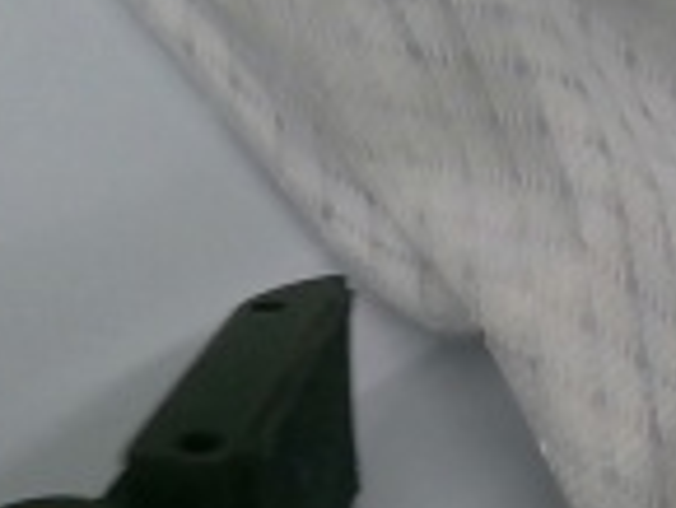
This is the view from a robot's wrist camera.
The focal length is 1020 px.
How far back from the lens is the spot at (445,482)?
0.109 m
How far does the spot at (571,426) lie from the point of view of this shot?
0.109 m
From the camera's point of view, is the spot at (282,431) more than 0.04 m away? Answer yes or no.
yes
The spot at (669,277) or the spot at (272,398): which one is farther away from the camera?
the spot at (669,277)
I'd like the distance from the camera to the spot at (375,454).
0.111 m
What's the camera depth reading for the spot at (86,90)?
0.128 m
